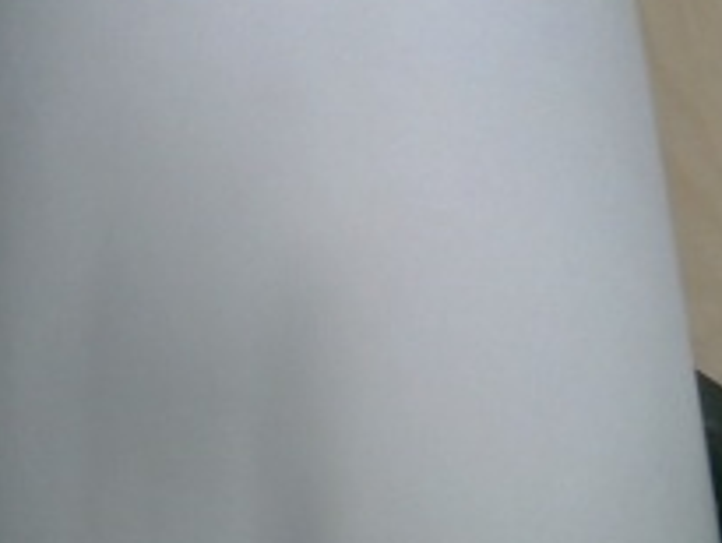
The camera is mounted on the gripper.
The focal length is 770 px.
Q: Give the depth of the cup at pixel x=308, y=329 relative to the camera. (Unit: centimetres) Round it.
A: 6
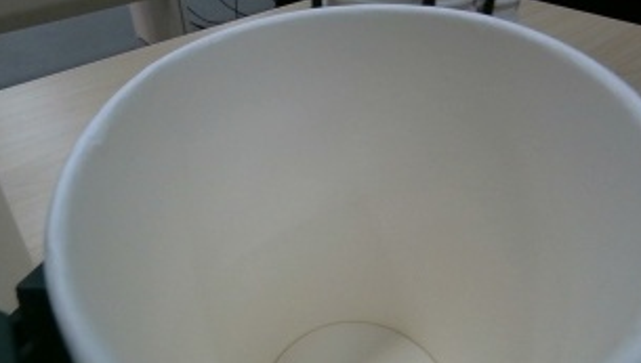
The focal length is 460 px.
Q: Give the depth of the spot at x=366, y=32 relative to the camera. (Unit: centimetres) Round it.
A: 10
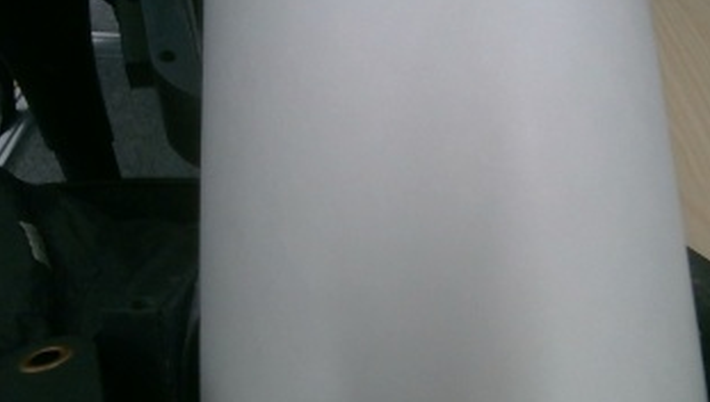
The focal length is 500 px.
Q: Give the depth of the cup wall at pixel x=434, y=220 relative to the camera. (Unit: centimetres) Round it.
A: 6
